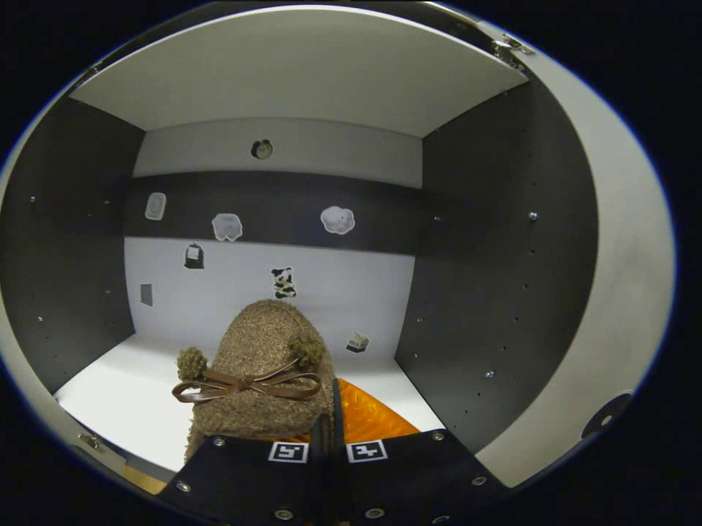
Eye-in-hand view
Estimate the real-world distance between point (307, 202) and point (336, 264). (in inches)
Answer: 4.3 in or so.
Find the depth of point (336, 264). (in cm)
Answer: I'd say 33.7 cm.
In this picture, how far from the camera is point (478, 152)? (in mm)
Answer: The camera is 200 mm from point (478, 152).
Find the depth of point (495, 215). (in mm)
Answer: The camera is 188 mm from point (495, 215).
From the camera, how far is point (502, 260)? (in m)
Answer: It's 0.178 m away.
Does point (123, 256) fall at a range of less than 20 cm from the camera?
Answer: No.
